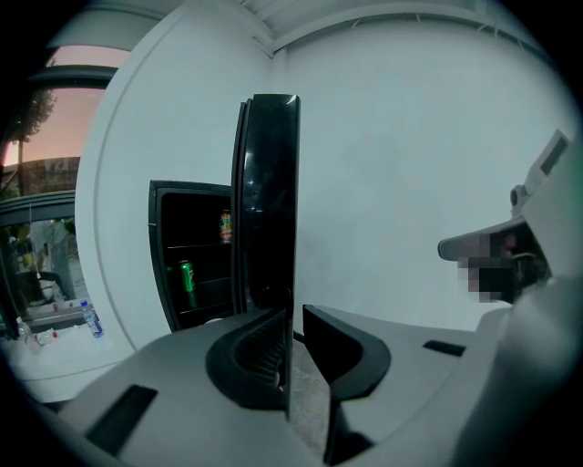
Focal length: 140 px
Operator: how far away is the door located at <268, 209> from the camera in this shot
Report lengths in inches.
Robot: approximately 4.0 inches
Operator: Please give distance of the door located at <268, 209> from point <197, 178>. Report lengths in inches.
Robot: approximately 29.2 inches
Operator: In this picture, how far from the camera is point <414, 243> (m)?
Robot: approximately 0.516 metres
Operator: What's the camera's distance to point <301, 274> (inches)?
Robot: approximately 33.9 inches
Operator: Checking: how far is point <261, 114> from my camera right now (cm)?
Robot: approximately 9.6 centimetres
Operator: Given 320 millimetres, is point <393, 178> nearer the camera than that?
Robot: no
